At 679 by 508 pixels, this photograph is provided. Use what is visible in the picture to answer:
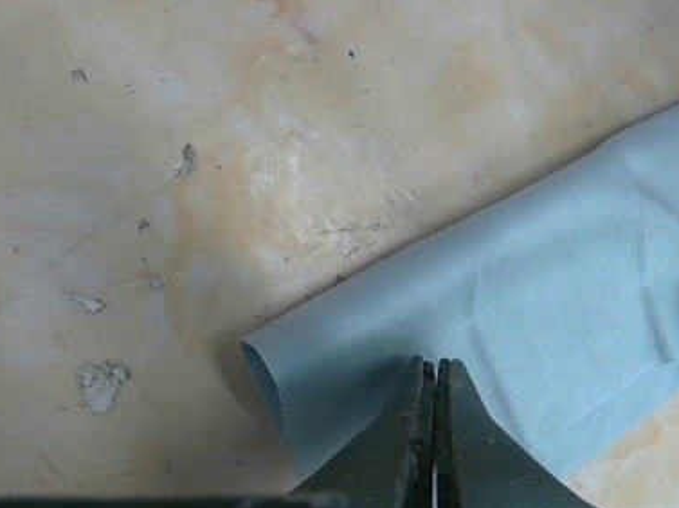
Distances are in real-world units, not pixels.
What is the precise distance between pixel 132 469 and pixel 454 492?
0.073 meters

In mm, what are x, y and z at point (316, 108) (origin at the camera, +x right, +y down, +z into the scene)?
(-4, -30, 147)

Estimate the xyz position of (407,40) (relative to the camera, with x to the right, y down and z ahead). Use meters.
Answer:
(0.015, -0.047, 0.156)

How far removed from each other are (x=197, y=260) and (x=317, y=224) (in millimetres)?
25

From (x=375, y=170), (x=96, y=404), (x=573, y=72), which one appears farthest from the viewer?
(x=573, y=72)

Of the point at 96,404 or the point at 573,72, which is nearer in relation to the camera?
the point at 96,404

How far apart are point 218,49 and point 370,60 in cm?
3.2

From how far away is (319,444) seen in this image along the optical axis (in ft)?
0.461

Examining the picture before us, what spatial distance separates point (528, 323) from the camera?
0.159m

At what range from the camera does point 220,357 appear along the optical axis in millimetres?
137

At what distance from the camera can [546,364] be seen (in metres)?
0.161

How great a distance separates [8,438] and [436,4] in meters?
0.121

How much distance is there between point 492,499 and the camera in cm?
7.6

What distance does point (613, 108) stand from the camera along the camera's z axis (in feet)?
0.579

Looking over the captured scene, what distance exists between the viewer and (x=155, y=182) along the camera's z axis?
5.31 inches

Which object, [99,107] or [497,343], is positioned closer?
[99,107]

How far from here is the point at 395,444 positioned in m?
0.097

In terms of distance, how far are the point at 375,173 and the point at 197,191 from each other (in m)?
0.037

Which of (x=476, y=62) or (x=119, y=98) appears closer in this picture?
(x=119, y=98)

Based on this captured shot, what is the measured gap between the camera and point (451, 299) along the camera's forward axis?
150 mm

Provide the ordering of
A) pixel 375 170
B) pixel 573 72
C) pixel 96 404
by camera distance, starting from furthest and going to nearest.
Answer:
pixel 573 72, pixel 375 170, pixel 96 404

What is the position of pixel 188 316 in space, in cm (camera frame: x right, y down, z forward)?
(-2.8, 1.2, 13.6)
